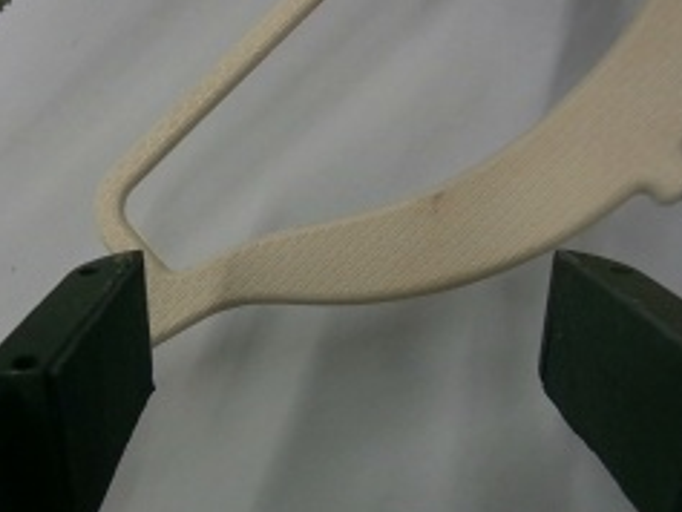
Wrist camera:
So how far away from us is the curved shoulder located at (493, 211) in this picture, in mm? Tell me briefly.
Around 91 millimetres.
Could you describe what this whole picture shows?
A beige, curved piece that looks like part of a clothes hanger stretches across the view, with a thin bar branching up from its left end. Behind it is a pale, whitish-grey surface with soft folds and shadows. Two dark gripper fingers come in from the lower left and right edges.
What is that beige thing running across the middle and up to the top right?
It looks like part of a clothes hanger.
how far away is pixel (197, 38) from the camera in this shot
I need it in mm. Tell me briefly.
Pixel (197, 38) sits about 190 millimetres away.
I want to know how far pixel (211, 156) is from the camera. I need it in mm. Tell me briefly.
168 millimetres or so.
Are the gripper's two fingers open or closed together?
They are open, with a wide gap between them.
